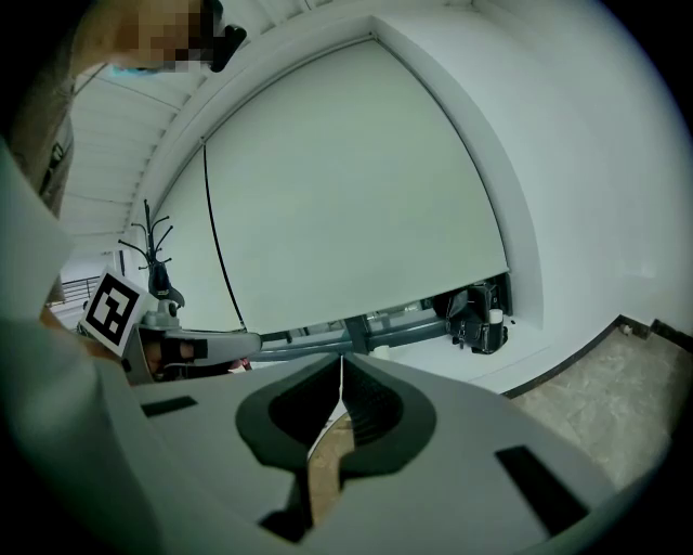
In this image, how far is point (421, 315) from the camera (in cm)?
105.8

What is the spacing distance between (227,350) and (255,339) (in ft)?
0.105

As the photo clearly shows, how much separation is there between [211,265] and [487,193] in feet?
6.215

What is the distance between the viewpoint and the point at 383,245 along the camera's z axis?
2.515 ft

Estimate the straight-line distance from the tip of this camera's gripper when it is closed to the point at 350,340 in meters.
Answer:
1.062

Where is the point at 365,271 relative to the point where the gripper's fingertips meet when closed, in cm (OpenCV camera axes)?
(10.9, -6.8, 70.2)

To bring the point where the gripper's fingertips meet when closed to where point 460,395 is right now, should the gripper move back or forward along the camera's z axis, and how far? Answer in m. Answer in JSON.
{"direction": "back", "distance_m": 0.058}

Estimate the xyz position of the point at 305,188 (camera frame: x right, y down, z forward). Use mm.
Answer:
(-214, -475, 827)

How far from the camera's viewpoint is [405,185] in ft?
2.293

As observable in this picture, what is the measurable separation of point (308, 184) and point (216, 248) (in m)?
0.906

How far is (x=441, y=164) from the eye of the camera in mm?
636

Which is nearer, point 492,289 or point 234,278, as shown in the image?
point 492,289

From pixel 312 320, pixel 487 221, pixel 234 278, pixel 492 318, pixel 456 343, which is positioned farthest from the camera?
pixel 234 278

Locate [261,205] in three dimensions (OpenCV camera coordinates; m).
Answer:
(-0.522, -0.433, 0.919)

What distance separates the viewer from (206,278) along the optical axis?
3.844ft

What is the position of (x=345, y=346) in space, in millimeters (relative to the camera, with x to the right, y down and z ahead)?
(7, 482, 1051)

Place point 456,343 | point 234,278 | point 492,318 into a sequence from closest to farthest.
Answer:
point 492,318, point 456,343, point 234,278

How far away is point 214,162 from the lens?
100.3 cm

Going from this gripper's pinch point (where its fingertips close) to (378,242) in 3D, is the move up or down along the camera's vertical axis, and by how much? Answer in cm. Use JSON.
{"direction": "up", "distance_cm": 20.9}

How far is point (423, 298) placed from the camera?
75.1 cm

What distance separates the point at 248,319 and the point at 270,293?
0.325 metres

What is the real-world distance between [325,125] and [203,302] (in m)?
1.710

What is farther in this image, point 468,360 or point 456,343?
point 456,343

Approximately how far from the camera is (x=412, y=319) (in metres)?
1.078

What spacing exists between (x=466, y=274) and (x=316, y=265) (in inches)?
29.82

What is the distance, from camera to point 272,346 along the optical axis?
4.633 ft

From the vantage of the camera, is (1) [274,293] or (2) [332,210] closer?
(2) [332,210]
